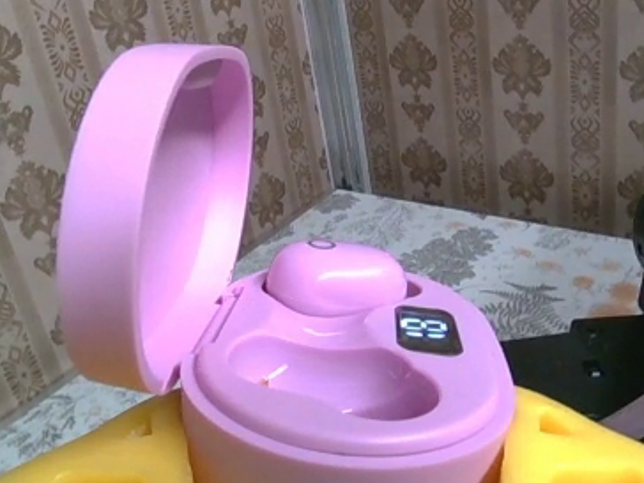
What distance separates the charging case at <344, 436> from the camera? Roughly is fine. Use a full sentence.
The range from the camera to the charging case at <344, 436> is 7 cm.
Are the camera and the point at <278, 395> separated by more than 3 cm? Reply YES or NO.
YES
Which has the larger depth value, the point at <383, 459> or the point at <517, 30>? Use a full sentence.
For the point at <383, 459> versus the point at <517, 30>, the deeper object is the point at <517, 30>.
